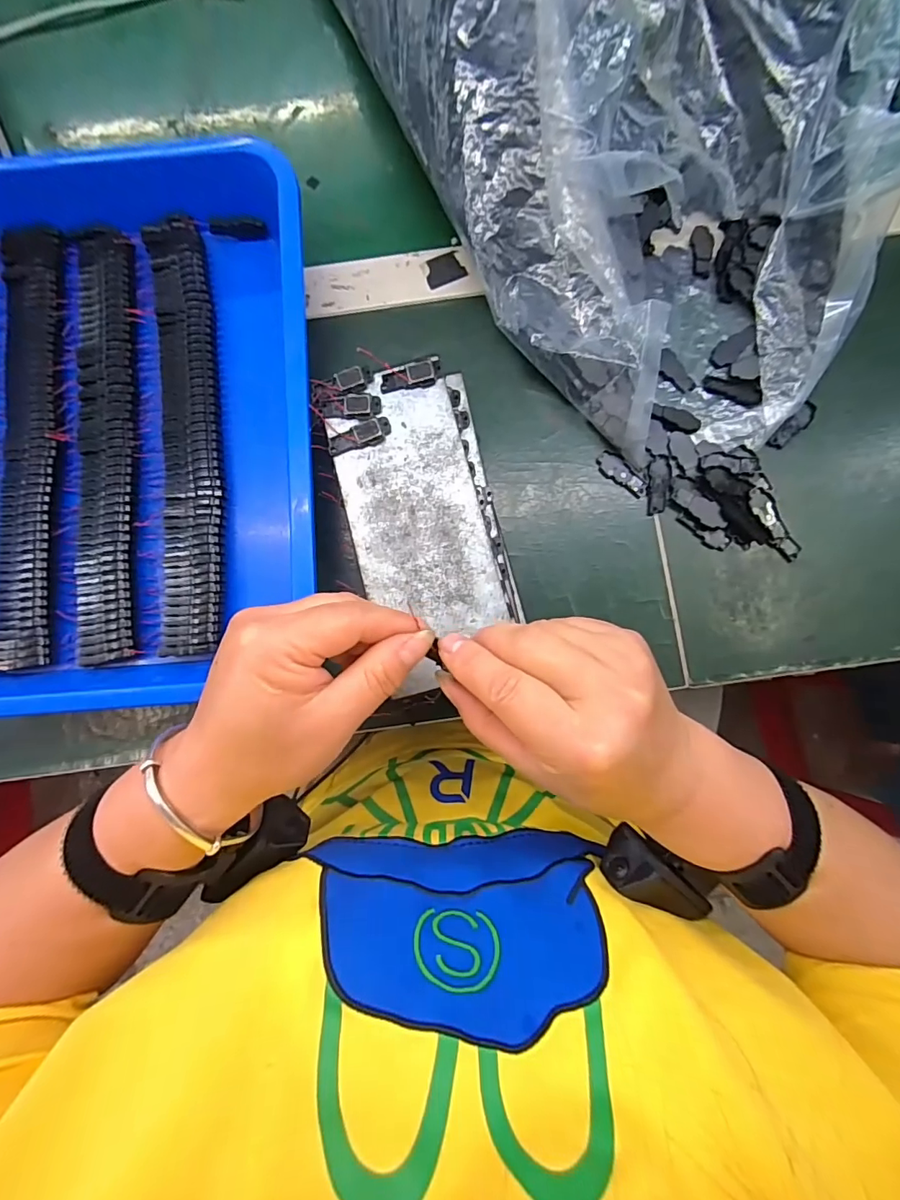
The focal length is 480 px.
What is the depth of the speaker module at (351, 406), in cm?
29.7
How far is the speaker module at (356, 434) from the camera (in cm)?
29.5
